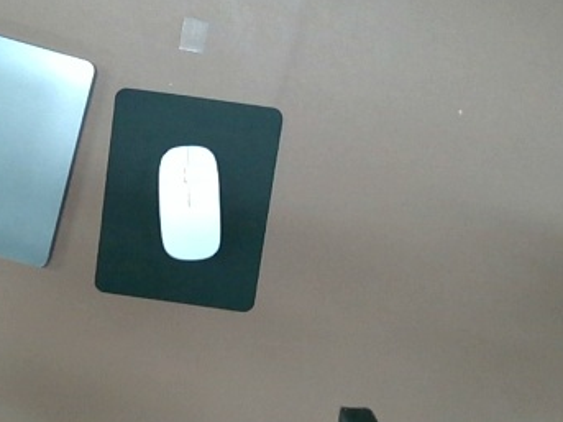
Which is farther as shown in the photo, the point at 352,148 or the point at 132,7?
the point at 352,148

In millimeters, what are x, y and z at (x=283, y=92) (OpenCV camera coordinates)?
(0, -114, 613)

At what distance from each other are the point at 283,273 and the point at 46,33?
33.0 cm

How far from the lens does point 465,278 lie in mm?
671

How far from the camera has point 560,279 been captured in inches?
26.82

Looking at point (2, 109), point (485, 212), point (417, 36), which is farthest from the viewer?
point (485, 212)

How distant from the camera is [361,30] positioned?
60.9cm

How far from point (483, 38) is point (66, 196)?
0.428 m

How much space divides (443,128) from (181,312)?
1.037ft

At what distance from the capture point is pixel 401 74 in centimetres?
62.2

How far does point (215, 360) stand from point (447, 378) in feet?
0.783

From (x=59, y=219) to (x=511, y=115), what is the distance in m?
0.450

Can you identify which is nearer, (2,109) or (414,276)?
(2,109)

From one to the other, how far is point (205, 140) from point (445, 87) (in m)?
0.234

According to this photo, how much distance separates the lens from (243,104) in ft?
2.005

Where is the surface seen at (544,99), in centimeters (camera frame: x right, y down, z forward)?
(24.8, -10.8, 64.2)

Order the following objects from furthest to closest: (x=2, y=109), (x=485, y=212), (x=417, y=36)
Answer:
(x=485, y=212), (x=417, y=36), (x=2, y=109)

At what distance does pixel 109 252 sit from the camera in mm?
626

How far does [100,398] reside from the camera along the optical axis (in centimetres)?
65.6

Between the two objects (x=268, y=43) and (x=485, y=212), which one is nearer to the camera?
(x=268, y=43)

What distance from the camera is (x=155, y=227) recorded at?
626 mm

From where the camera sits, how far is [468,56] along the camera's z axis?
626 millimetres

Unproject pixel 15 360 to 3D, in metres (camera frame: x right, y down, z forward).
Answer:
(-0.277, 0.157, 0.639)
